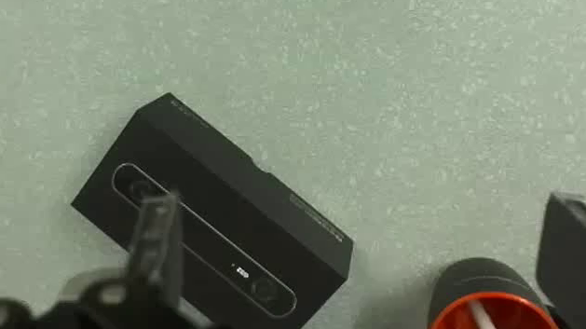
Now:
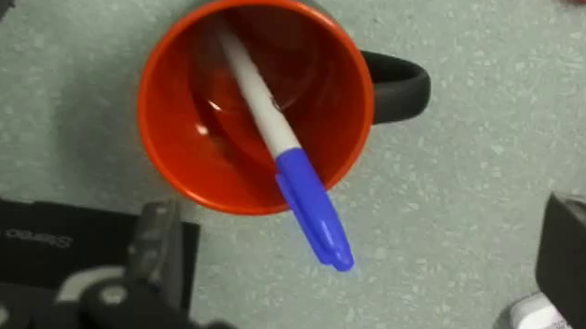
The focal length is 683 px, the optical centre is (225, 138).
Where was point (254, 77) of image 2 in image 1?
[488, 324]
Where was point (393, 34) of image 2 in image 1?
hidden
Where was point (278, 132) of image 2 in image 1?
out of view
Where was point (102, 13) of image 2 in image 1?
[388, 269]
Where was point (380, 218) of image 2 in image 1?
out of view
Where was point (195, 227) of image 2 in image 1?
out of view
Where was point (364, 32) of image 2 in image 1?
hidden
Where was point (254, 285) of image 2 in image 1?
out of view
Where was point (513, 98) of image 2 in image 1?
out of view
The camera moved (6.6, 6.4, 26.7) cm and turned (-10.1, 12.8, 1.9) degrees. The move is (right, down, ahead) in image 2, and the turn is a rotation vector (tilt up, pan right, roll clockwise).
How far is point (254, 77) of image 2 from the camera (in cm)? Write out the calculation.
Same point in image 1: (488, 324)
Lens distortion: small
With the camera's turn undone = (488, 324) rotated by (10.1, -12.8, -1.9) degrees = (322, 187)
Parallax in y = 187 - 77 = 110 px
Pixels from centre = 187 - 138 = 49 px
Depth = (focal length * move down - pixels from centre * move ahead) / parallax = (683 * 6.4 - 49 * 26.7) / 110 = (4371.2 - 1308.3) / 110 = 3062.9 / 110 = 27.8 cm
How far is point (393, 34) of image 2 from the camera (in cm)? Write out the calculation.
Same point in image 1: hidden, so can't triangulate
Depth ~ 33.2 cm
